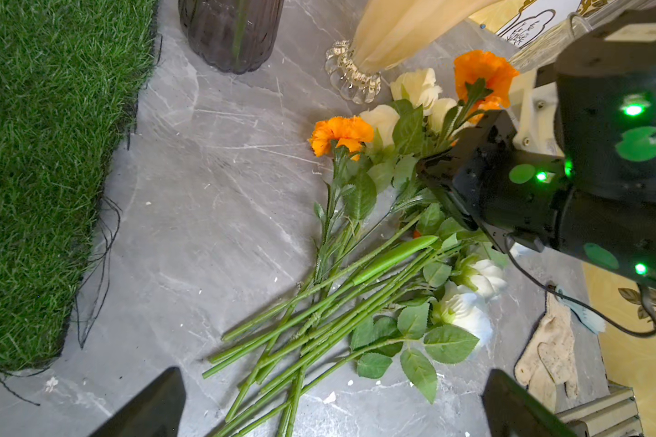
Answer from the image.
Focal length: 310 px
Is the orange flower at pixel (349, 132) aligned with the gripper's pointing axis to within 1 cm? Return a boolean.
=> False
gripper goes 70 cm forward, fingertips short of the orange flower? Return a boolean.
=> False
